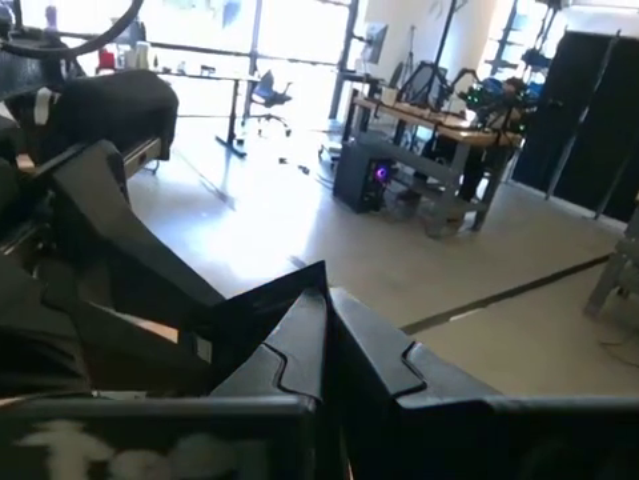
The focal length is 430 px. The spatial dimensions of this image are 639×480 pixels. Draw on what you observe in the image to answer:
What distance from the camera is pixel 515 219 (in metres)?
4.33

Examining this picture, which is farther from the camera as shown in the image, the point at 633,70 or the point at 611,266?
the point at 633,70

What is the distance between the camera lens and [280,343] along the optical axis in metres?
0.07

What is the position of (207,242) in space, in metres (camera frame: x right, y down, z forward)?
(-0.746, 0.012, 2.829)

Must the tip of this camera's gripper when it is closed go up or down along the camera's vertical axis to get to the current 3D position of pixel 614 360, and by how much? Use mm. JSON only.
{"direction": "down", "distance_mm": 647}

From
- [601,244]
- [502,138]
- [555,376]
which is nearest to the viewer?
[555,376]

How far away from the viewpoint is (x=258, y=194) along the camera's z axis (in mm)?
3746

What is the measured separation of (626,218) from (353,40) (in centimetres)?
338.6

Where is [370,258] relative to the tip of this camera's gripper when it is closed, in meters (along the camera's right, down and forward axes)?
(0.350, 0.107, 2.960)

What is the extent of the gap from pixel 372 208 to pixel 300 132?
6.230 feet

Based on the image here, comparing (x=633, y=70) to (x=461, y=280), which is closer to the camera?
(x=461, y=280)

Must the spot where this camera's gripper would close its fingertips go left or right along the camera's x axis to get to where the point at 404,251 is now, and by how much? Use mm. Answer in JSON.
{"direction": "right", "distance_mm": 616}

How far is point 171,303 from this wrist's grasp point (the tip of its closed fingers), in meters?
0.06

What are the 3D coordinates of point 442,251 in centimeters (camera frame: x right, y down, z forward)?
(93.4, 8.5, 336.8)

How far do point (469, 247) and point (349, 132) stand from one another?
159.0 centimetres

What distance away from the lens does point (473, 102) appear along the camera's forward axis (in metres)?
3.59

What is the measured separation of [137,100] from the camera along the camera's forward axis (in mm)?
170

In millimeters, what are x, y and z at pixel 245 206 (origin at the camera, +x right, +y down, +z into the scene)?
(-598, -274, 3465)

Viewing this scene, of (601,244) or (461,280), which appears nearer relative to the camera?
(461,280)

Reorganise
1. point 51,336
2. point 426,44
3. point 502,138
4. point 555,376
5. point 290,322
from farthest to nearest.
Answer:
point 426,44
point 502,138
point 555,376
point 51,336
point 290,322

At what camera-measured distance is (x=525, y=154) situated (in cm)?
511.3

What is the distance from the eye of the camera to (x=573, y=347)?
8.274ft

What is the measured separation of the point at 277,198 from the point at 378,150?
0.94m

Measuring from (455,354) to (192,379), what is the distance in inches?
91.90

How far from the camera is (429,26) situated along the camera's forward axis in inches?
171.98

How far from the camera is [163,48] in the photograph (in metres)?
4.25

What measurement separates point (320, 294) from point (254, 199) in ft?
11.71
